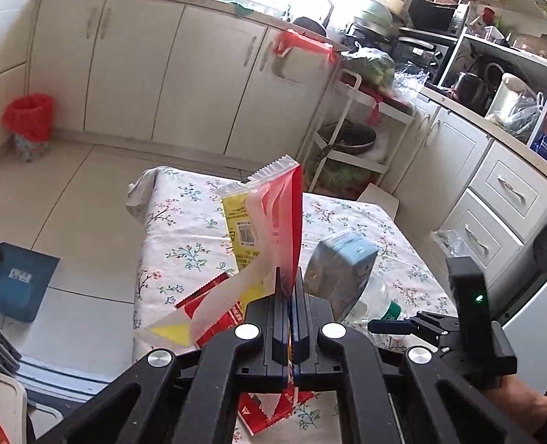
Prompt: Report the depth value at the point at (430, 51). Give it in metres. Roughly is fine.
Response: 1.16 m

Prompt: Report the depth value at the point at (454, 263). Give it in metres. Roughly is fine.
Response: 0.21 m

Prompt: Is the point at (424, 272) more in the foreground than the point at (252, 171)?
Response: yes

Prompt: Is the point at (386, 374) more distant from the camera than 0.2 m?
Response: no

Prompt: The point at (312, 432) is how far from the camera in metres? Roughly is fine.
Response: 0.20 m

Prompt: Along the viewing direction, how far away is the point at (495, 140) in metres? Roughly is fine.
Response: 0.74 m

